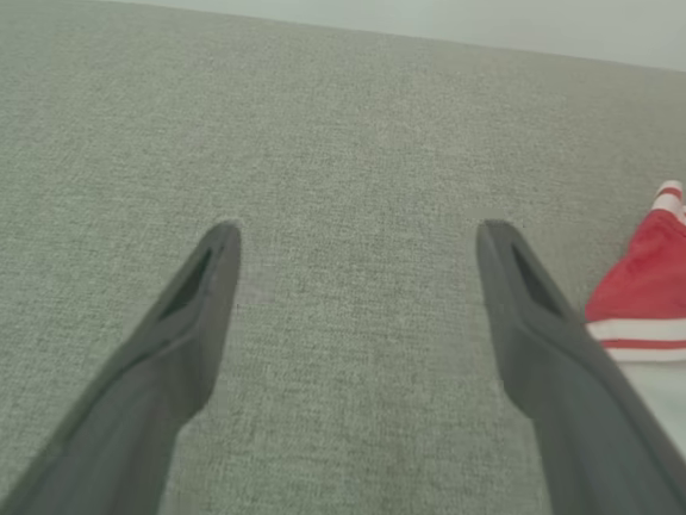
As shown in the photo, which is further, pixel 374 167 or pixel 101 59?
pixel 101 59

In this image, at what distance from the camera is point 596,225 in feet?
0.806

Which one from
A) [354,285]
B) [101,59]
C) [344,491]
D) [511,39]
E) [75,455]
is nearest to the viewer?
[75,455]

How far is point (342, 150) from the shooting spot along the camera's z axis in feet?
0.899

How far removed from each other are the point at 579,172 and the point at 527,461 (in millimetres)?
156

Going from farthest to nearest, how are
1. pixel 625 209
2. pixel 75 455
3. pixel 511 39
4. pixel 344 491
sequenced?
pixel 511 39, pixel 625 209, pixel 344 491, pixel 75 455

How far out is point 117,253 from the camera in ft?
0.716

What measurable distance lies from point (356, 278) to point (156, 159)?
11.4cm

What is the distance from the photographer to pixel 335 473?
16.9 cm

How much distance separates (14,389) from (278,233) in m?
0.104

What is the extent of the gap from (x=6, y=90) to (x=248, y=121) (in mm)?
137

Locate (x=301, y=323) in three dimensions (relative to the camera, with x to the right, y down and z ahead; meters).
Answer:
(-0.014, 0.023, 0.200)

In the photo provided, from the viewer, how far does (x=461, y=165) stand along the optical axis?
27.1 centimetres

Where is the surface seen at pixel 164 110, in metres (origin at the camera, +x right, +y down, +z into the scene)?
(-0.092, -0.076, 0.294)

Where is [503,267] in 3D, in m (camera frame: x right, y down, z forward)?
(0.026, 0.002, 0.093)

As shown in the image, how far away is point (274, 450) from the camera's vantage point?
0.172 metres

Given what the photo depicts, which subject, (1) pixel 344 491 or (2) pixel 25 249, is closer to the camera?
(1) pixel 344 491

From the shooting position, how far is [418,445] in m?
0.175

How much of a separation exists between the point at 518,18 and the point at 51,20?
1.431ft

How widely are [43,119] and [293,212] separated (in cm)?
14.4

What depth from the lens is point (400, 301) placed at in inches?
8.27

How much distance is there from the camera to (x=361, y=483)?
167 mm

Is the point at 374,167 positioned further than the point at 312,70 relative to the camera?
No
